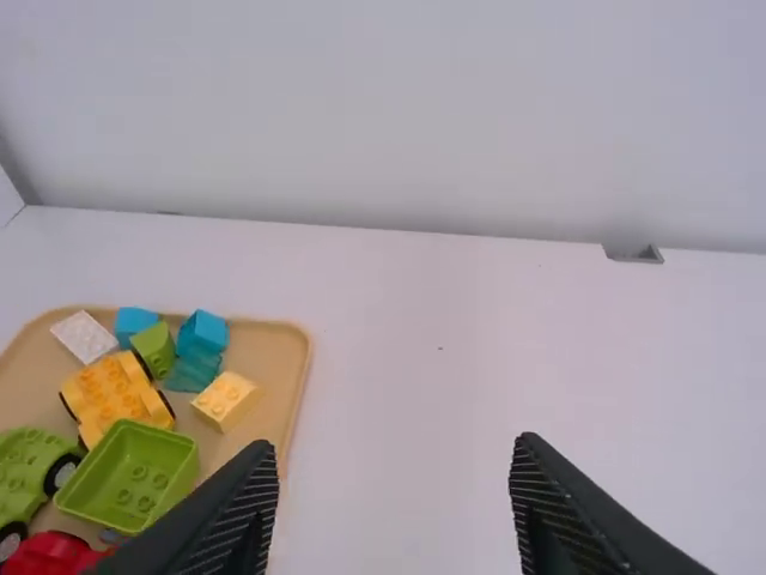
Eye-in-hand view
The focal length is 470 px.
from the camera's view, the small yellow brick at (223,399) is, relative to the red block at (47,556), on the right.
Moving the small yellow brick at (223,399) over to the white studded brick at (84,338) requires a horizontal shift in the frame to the left.
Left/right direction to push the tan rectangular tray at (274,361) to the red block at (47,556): left.
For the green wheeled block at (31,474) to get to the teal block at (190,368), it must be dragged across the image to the right.
